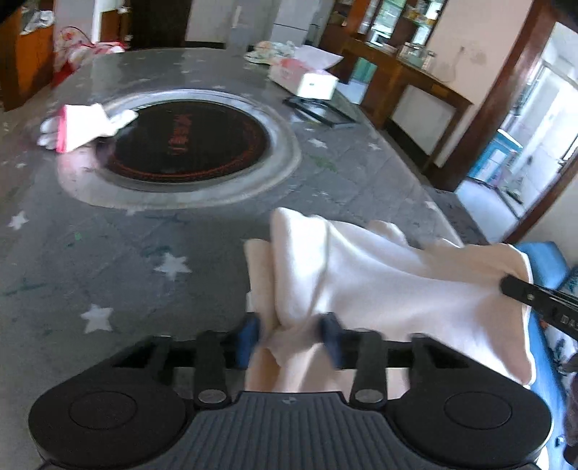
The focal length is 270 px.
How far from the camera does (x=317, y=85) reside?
0.450m

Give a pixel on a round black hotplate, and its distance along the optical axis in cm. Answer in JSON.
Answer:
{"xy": [188, 145], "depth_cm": 28.5}

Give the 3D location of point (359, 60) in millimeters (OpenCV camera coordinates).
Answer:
(972, -2759, 3004)

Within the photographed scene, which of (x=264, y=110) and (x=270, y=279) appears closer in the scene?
(x=270, y=279)

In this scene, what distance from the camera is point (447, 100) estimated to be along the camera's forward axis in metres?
1.412

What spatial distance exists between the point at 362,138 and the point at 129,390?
46.1 cm

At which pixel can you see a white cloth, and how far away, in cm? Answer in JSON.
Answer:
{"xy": [379, 282], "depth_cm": 18.7}

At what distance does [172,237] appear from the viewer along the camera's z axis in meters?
0.198

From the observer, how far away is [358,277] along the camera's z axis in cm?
18.7

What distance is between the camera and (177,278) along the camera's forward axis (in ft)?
0.585

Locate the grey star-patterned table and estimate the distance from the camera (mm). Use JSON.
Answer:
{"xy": [108, 253], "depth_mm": 172}

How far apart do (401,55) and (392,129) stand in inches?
34.65

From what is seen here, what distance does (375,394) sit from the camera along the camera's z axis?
6.0cm

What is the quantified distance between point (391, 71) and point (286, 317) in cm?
170.2

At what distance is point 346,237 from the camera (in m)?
0.211

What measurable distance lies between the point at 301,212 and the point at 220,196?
79 mm

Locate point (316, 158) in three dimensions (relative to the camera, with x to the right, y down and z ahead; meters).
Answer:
(0.032, -0.122, 0.327)

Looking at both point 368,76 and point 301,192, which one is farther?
point 368,76

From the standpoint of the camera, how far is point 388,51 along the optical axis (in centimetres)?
155.7

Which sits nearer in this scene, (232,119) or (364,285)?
(364,285)
